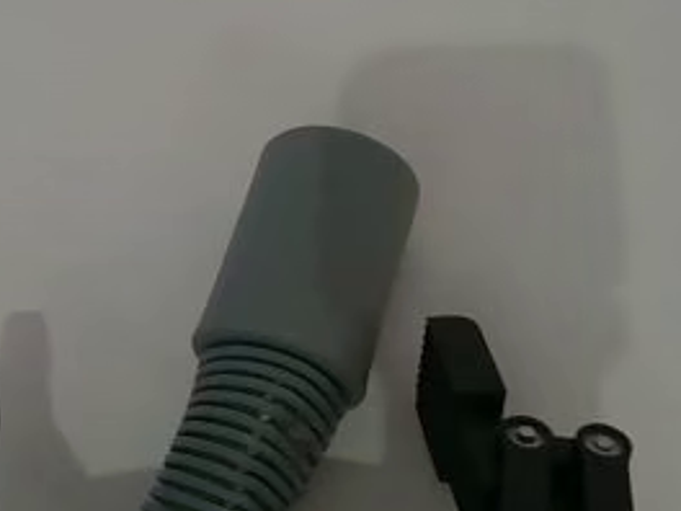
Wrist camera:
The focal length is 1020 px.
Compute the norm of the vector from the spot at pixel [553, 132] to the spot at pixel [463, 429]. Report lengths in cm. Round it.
5 centimeters
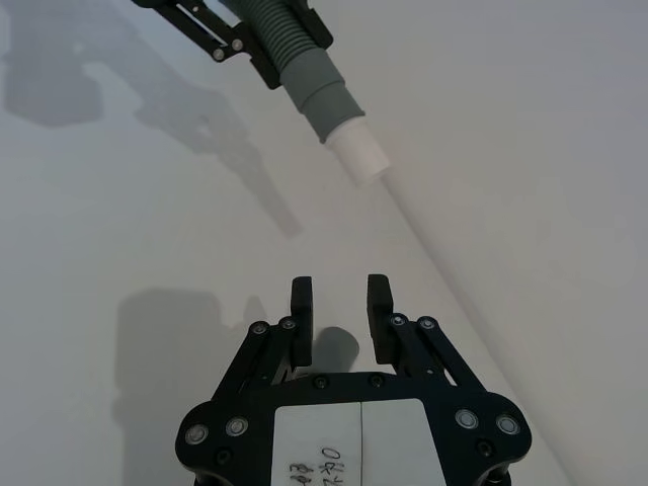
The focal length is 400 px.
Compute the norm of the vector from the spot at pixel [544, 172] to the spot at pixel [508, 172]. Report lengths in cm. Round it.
3 centimeters
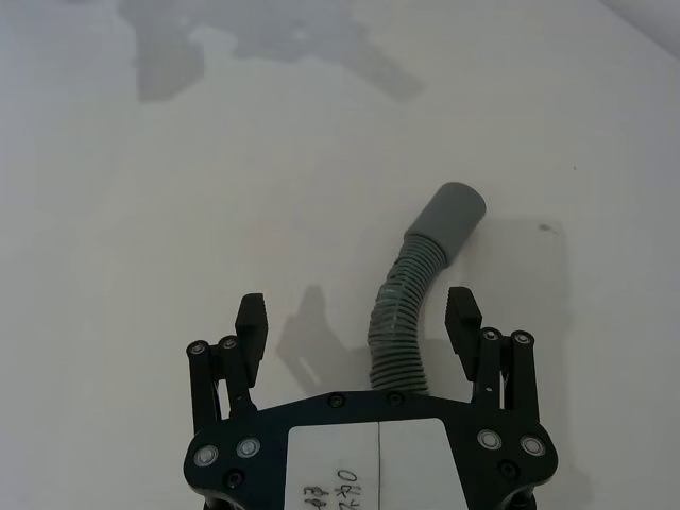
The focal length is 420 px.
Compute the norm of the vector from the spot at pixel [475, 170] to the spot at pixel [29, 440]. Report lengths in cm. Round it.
29 centimeters
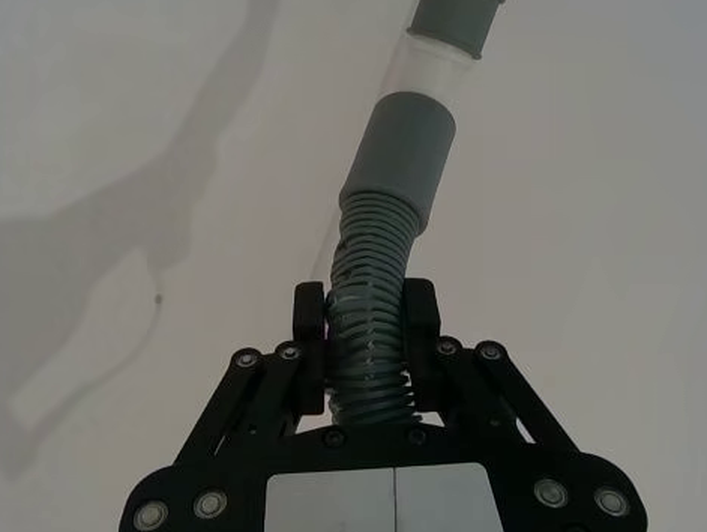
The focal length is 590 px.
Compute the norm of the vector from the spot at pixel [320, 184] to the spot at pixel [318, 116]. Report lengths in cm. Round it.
4 centimeters
